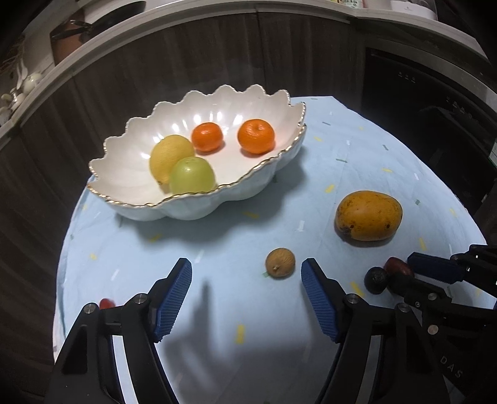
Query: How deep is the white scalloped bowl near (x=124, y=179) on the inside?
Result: ~6.1 cm
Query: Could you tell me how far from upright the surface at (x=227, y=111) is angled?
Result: ~42 deg
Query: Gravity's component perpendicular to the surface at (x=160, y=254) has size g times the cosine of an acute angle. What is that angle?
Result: ~0 deg
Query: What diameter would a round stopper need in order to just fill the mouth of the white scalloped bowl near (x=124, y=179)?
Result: ~27.3 cm
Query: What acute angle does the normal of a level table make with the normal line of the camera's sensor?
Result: ~43 deg
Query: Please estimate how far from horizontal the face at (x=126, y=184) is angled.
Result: ~46 deg
